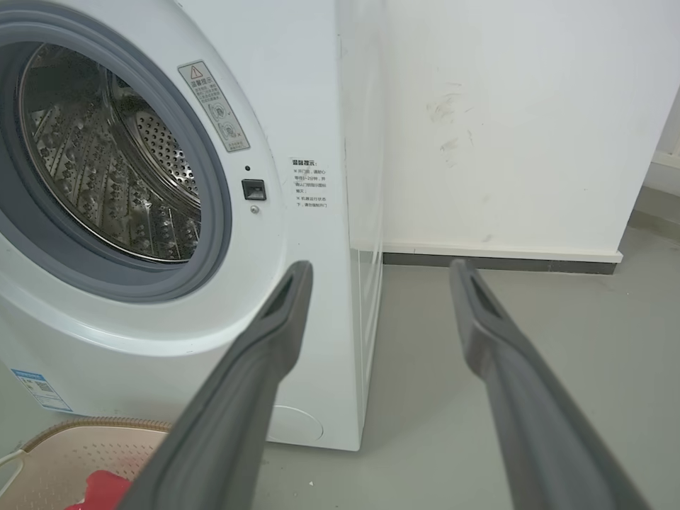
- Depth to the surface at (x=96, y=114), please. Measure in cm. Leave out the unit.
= 72.7
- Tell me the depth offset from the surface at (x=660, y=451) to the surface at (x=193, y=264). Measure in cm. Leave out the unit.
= -11.3
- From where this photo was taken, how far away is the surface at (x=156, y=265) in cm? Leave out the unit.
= 55.3
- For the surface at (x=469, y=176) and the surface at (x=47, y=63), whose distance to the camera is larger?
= surface at (x=469, y=176)
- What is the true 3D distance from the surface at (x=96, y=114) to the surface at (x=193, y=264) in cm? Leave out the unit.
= 51.5
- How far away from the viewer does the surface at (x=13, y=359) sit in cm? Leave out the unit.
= 60.2
